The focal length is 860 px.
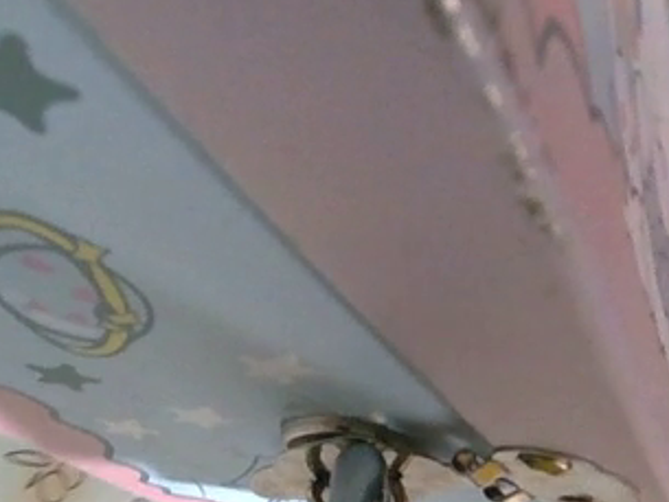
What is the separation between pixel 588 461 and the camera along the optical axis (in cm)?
7.5

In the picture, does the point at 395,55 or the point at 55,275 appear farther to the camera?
the point at 55,275

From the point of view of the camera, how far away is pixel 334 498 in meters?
0.070

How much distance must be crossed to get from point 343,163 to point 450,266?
0.42 inches

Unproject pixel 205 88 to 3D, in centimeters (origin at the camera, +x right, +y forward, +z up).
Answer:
(-0.6, 4.2, 0.8)

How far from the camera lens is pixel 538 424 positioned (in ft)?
0.227

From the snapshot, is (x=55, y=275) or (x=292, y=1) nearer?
(x=292, y=1)

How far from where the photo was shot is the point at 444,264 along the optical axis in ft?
0.171

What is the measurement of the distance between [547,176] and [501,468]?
1.67 inches

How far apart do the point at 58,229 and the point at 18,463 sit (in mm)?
75

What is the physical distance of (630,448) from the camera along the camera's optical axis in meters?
0.071

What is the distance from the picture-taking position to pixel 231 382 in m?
0.074

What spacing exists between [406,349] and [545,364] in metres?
0.010

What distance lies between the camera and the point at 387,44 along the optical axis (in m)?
0.038

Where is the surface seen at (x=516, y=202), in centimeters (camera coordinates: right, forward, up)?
(1.0, 4.6, 0.3)

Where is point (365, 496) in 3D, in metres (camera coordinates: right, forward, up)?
(0.003, 0.070, -0.020)

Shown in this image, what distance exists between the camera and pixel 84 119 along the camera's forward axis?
0.149 feet

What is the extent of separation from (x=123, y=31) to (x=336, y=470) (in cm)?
4.5

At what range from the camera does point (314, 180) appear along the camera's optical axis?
4.7 centimetres
